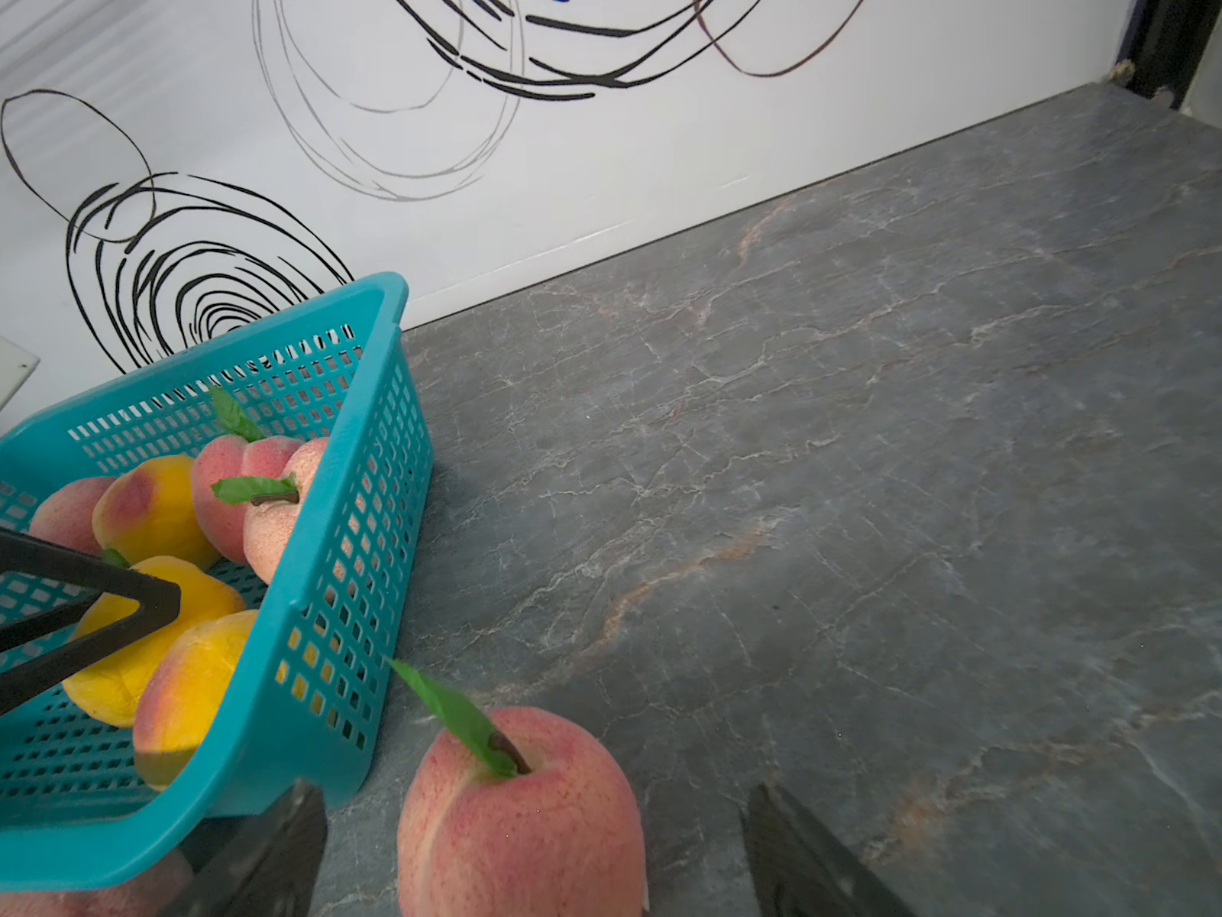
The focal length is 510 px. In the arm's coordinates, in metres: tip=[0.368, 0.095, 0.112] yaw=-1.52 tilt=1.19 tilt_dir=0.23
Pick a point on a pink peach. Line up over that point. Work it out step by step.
Pink peach: at (515, 826)
Where the gripper would land: (640, 807)
Gap right in the picture ~ -0.025 m
Gap up in the picture ~ -0.007 m
Picture right, in the arm's axes = (cos(yaw), sin(yaw)) = (cos(-1.52), sin(-1.52)) = (0.051, -0.999)
Picture up, in the arm's axes = (-sin(yaw), cos(yaw)) = (0.999, 0.051)
Move = gap right * picture right + gap up * picture up = -0.025 * (0.051, -0.999) + (-0.007) * (0.999, 0.051) = (-0.008, 0.025) m
Target = tip + move = (0.368, 0.095) + (-0.008, 0.025) = (0.360, 0.120) m
Distance to move = sqrt((-0.008)**2 + 0.025**2) = 0.026 m
Lined up before the move (within 0.02 m)? 0.026 >= 0.02, so no
